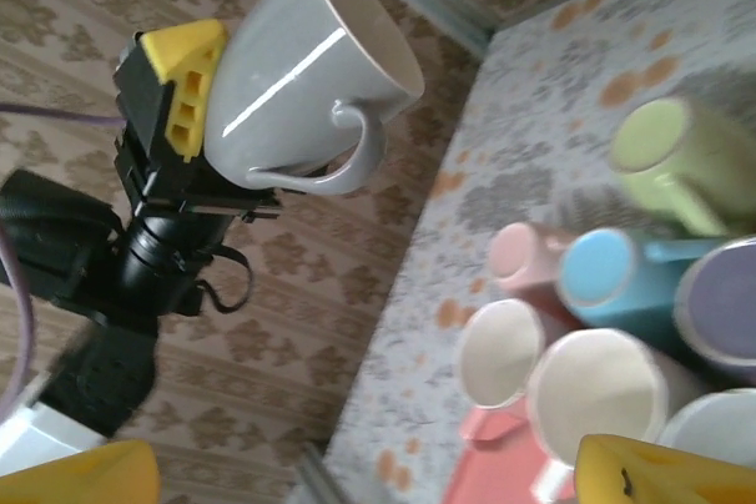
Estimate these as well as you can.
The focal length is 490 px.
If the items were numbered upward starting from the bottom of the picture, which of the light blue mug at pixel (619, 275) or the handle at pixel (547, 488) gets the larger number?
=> The light blue mug.
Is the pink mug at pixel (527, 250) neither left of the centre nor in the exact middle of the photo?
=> Yes.
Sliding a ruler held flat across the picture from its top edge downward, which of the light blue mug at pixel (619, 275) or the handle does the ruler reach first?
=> The light blue mug.
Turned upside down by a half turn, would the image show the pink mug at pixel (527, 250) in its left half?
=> Yes.
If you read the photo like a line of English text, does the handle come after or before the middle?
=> After.
